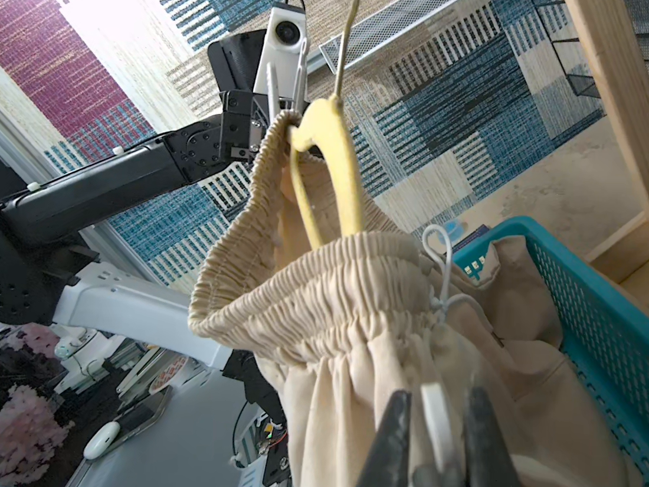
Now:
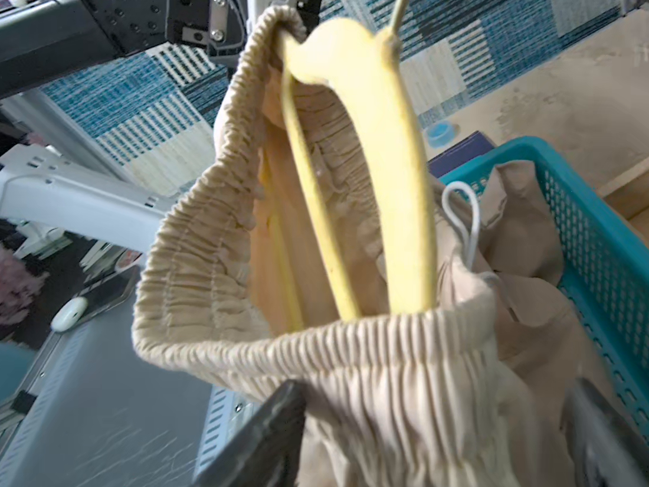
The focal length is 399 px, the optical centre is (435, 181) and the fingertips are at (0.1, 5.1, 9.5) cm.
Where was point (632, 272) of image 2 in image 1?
[609, 315]
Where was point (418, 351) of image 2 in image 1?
[352, 254]
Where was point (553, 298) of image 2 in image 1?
[548, 354]
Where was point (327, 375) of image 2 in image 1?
[304, 286]
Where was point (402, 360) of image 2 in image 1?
[343, 261]
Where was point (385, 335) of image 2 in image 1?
[334, 250]
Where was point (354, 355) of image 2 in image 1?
[318, 266]
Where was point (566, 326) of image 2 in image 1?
[560, 376]
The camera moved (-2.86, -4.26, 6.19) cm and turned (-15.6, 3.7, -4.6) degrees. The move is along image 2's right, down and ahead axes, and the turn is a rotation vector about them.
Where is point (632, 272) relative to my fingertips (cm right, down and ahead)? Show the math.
Same point in image 1: (609, 315)
Lens distortion: small
Corrected for the turn = (609, 315) rotated by (15.6, -3.7, 4.6) degrees = (564, 211)
Parallax in x = 564 - 632 = -68 px
Pixels from centre = 564 - 435 = 129 px
Depth = (focal length · move right - pixels from centre · move ahead) / parallax = (399 · (-2.86) - 129 · 6.19) / (-68) = (-1141.14 - 798.51) / (-68) = -1939.65 / (-68) = 28.5 cm
Right of the camera ≈ 14.1 cm
Down from the camera ≈ 6.0 cm
Offset = (right, down, depth) - fingertips = (14.1, 6.0, 28.5) - (0.1, 5.1, 9.5) = (14.0, 0.9, 19.0) cm
Is that point where the fingertips would close? no
